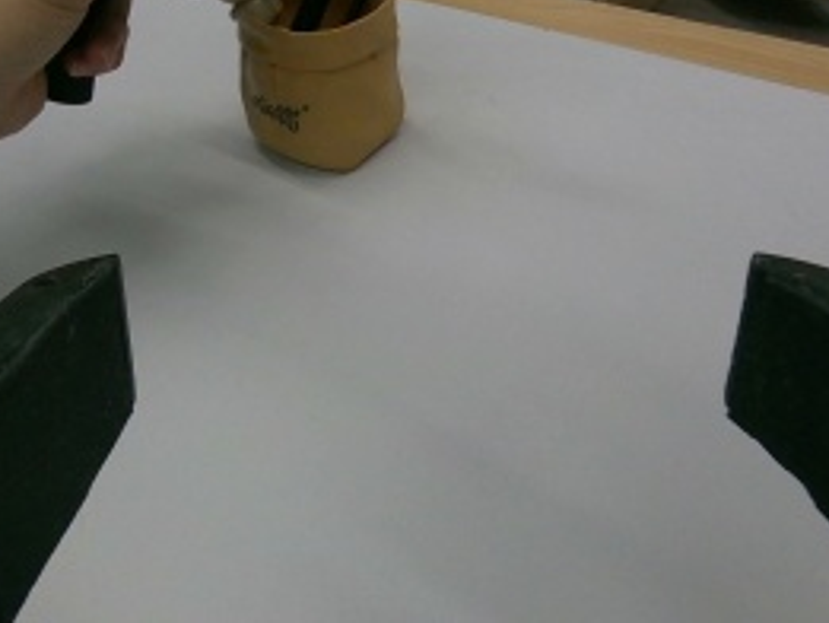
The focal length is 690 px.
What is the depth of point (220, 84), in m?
0.427
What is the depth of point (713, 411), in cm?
22.9
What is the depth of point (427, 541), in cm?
20.5
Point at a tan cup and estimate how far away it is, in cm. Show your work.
Location: (325, 100)
Opposite edges: (241, 75), (393, 67)
Apparent size = √((393 - 241)² + (75 - 67)²) = 152 px
Actual size ≈ 7.4 cm
Depth = focal length · actual size / apparent size = 690 · 7.4 / 152 = 33.6 cm
